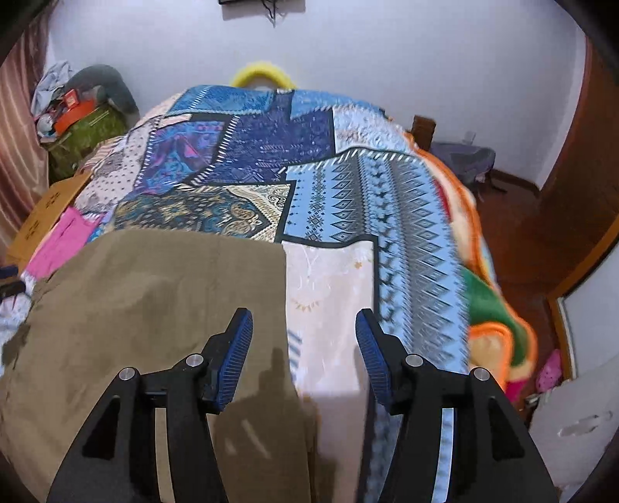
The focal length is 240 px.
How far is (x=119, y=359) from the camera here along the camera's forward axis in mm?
125

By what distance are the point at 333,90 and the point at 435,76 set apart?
1.939ft

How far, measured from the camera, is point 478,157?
96.5cm

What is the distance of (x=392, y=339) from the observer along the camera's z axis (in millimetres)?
88

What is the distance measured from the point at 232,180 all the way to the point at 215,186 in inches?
1.01

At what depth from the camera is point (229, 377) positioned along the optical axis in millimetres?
77

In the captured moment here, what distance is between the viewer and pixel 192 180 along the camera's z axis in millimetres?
320

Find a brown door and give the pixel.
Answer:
[573,186]

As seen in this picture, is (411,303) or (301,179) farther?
(301,179)

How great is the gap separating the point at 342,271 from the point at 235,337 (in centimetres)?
13.5

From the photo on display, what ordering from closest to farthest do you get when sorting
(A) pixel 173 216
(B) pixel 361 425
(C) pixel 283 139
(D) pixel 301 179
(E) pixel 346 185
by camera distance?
(B) pixel 361 425
(A) pixel 173 216
(E) pixel 346 185
(D) pixel 301 179
(C) pixel 283 139

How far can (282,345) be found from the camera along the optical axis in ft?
0.593

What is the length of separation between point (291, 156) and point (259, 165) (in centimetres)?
4.8

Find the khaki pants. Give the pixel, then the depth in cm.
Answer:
(155, 294), 16.5 cm

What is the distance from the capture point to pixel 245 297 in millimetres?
195

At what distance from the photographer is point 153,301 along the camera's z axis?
161 mm

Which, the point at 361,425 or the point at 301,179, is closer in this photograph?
the point at 361,425

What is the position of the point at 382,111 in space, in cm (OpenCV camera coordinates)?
(16.3, -29.5, 40.1)

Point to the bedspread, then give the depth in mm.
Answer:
[329, 186], 274 mm

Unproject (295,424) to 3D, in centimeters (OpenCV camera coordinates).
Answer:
(-0.5, 11.8, 13.8)
